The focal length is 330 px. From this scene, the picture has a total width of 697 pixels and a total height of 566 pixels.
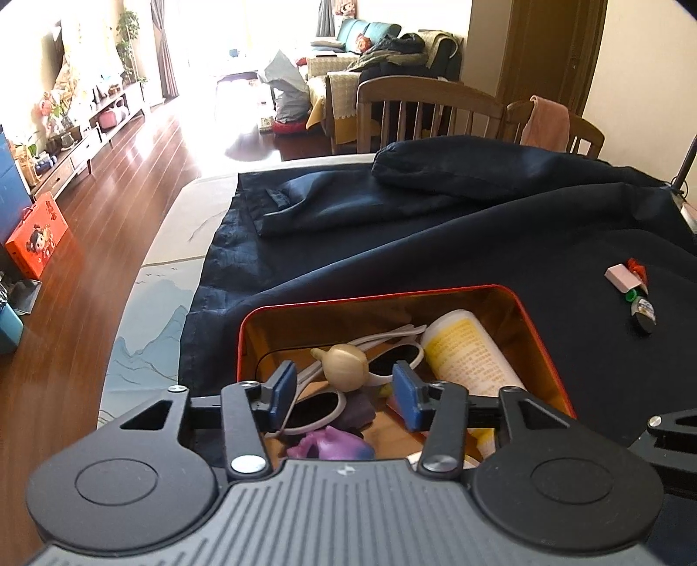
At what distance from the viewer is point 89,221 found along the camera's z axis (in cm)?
162.0

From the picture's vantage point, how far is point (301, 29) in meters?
3.24

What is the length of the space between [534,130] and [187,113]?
11.190 feet

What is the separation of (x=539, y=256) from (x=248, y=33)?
4494 mm

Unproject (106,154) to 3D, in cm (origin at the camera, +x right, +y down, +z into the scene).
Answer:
(-228.2, -130.9, 232.5)

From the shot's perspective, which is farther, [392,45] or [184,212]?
[392,45]

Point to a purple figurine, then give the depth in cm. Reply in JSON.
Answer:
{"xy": [330, 444], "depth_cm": 14.4}

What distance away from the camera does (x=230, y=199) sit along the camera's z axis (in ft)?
1.21

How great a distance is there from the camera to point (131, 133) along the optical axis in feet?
8.59

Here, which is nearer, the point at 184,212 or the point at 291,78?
the point at 184,212

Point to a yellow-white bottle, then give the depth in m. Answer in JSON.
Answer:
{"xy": [471, 348], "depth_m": 0.184}

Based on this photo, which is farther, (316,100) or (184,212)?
(316,100)

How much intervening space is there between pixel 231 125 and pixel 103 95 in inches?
63.09

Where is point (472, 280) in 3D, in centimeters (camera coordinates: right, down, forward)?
(11.8, -0.9, 28.3)

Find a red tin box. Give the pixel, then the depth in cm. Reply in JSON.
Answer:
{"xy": [524, 339], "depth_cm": 19.0}

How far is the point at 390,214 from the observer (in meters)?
0.34

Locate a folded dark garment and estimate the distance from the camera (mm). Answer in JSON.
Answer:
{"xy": [479, 170], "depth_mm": 365}

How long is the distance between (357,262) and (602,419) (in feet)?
0.82

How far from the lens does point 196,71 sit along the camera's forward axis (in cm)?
317.5

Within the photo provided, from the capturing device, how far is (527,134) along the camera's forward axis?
82.6cm

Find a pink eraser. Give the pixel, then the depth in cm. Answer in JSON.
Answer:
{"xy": [620, 274], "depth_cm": 29.0}

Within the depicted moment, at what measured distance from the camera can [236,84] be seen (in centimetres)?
266.2

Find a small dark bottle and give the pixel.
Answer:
(643, 314)
